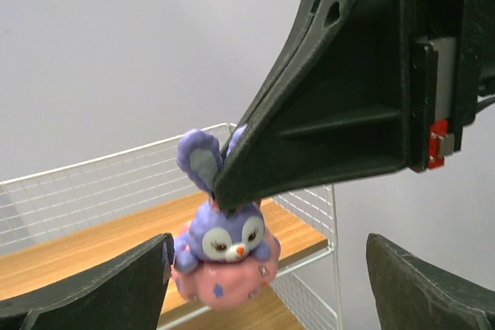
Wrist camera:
Left/right offset of the bunny at [224, 253] with respect to the end effector (m)? No need to be exact. Answer: Left by 0.02 metres.
